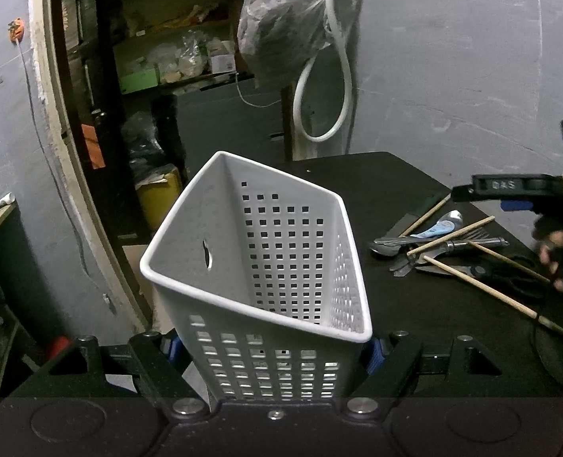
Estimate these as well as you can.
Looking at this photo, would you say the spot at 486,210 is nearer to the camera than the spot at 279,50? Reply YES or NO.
YES.
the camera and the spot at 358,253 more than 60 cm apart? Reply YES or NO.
NO.
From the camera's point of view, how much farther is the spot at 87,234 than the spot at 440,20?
42.6 cm.
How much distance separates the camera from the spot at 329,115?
84.2 cm.
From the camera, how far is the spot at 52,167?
67.3 cm.
